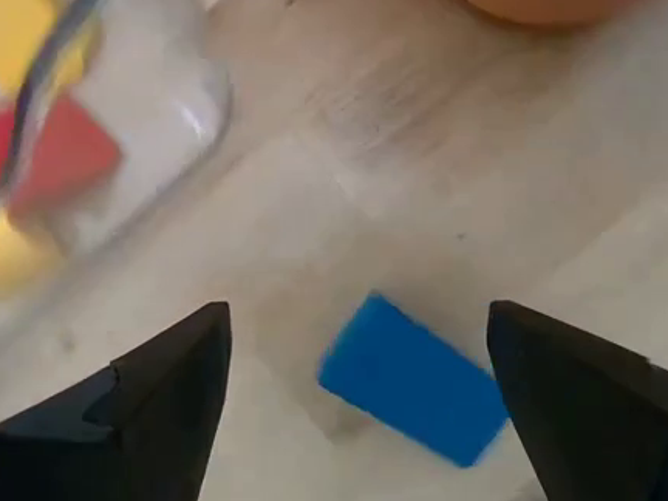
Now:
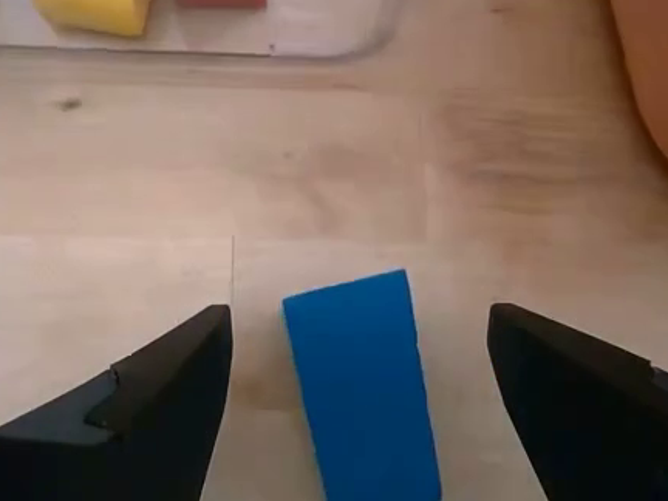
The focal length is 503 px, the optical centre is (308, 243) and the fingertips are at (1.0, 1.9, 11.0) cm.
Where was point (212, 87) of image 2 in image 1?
[145, 243]
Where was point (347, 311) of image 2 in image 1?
[364, 342]
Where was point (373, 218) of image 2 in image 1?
[330, 244]
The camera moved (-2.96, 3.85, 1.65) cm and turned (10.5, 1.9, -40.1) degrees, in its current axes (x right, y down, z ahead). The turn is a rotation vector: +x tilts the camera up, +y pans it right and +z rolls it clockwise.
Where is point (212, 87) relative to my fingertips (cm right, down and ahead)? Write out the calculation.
Same point in image 1: (145, 243)
Lens distortion: small
Without the rotation = (145, 243) rotated by (-10.5, -1.9, 40.1) degrees = (136, 217)
Shift in y = 217 - 87 = 130 px
Pixels from centre = 217 - 243 = -26 px
Depth = (focal length · move down - pixels from centre · move ahead) / shift = (503 · 3.85 - (-26) · 1.65) / 130 = (1936.55 - (-42.9)) / 130 = 1979.45 / 130 = 15.2 cm
Right of the camera = (x - centre x) · depth / focal length = (212 - 308) · 15.2 / 503 = -2.9 cm
Down from the camera = (y - centre y) · depth / focal length = (87 - 243) · 15.2 / 503 = -4.7 cm
Offset = (right, down, depth) - fingertips = (-2.9, -4.7, 15.2) - (1.0, 1.9, 11.0) = (-3.9, -6.6, 4.2) cm
Between the fingers? no
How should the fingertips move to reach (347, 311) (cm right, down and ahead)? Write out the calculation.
Same point in image 1: (364, 342)
Lens distortion: small
Without the rotation = (364, 342) rotated by (-10.5, -1.9, 40.1) degrees = (238, 443)
Shift in y = 443 - 311 = 132 px
Pixels from centre = 443 - 243 = 200 px
Depth = (focal length · move down - pixels from centre · move ahead) / shift = (503 · 3.85 - 200 · 1.65) / 132 = (1936.55 - 330) / 132 = 1606.55 / 132 = 12.2 cm
Right of the camera = (x - centre x) · depth / focal length = (347 - 308) · 12.2 / 503 = 0.9 cm
Down from the camera = (y - centre y) · depth / focal length = (311 - 243) · 12.2 / 503 = 1.6 cm
Offset = (right, down, depth) - fingertips = (0.9, 1.6, 12.2) - (1.0, 1.9, 11.0) = (-0.1, -0.3, 1.2) cm
Between the fingers? maybe
